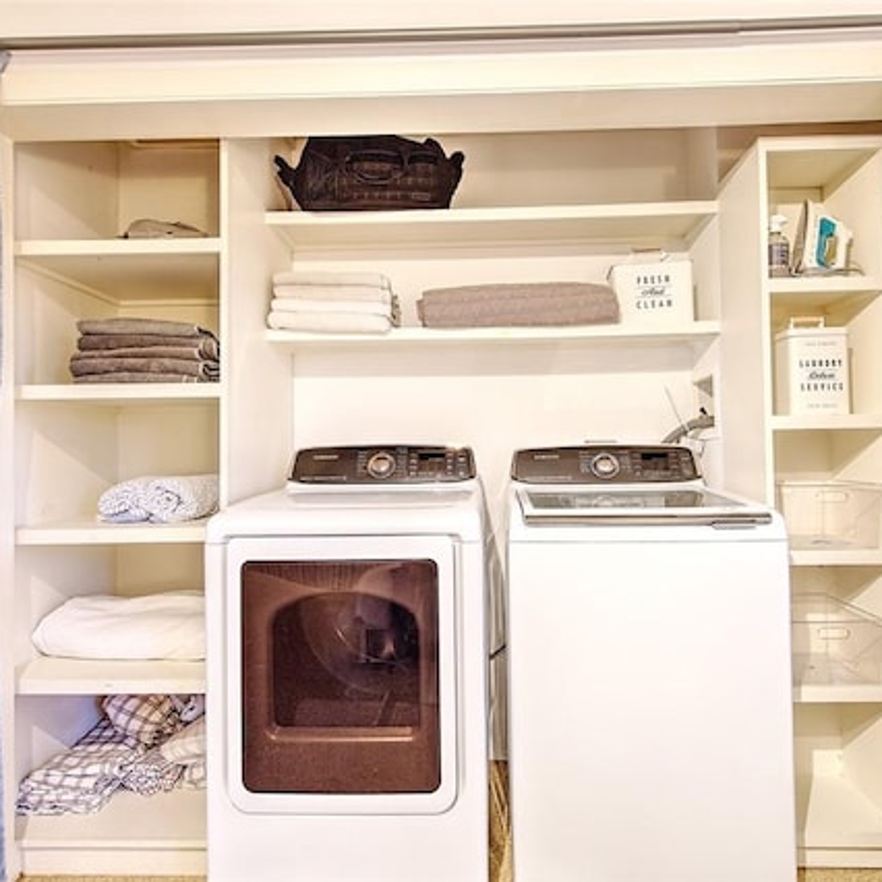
The folded white towel at (125, 628) vs the surface at (526, 675): is the first one nearer the camera? Answer yes or no.
Answer: No.
Find the real distance, not the image one, between the curtain rod at (437, 38) and the gray folded cloth at (520, 305). Roughly is fine.
Answer: Approx. 0.8m.
Depth reading at the white storage bin at (833, 514)? Roughly is fine.
Answer: Approx. 2.2m.
